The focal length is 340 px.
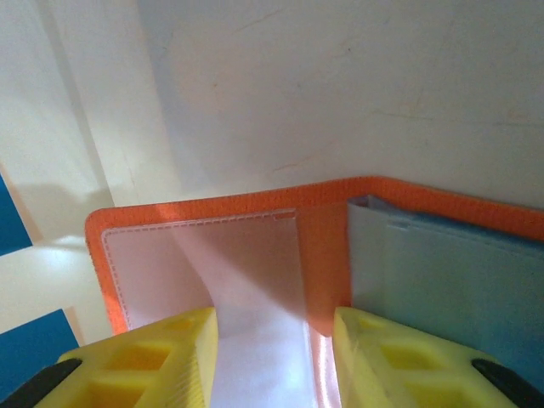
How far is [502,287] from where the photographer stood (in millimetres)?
60

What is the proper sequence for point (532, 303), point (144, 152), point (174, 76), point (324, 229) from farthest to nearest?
1. point (144, 152)
2. point (174, 76)
3. point (324, 229)
4. point (532, 303)

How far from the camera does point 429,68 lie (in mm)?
63

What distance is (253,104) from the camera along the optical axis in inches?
4.54

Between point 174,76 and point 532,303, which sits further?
point 174,76

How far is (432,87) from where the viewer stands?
0.064m

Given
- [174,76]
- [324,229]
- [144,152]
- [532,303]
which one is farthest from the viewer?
[144,152]

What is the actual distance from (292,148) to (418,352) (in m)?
0.065

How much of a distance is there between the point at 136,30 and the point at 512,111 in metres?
0.198

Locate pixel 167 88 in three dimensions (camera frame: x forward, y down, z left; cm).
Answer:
(18.0, -6.2, 5.6)

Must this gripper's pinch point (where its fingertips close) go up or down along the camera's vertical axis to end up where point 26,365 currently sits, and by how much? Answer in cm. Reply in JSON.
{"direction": "down", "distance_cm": 23.0}

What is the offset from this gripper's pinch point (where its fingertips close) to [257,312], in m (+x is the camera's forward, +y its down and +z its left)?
(0.002, -0.003, 0.005)

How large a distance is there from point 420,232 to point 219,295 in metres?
0.055

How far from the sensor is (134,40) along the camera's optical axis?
0.649ft

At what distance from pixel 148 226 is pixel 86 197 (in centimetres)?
53.3

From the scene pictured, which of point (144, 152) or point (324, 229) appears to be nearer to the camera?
point (324, 229)

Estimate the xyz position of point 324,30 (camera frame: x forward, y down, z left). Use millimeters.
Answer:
(80, -42, -13)

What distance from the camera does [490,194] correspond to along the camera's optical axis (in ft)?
0.200

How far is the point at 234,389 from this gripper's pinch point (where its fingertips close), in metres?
0.030

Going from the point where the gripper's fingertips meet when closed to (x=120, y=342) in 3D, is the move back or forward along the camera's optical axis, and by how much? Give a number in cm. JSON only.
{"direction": "back", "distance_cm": 2.3}

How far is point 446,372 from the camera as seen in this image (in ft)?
0.199

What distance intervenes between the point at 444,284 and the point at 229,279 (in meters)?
0.053

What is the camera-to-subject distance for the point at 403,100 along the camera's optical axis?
0.069 m

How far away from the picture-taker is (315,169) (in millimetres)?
100

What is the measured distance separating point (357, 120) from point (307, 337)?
6.3 centimetres

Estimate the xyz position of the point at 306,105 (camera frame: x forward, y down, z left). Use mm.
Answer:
(94, -28, -10)

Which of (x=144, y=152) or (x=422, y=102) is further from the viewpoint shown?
(x=144, y=152)
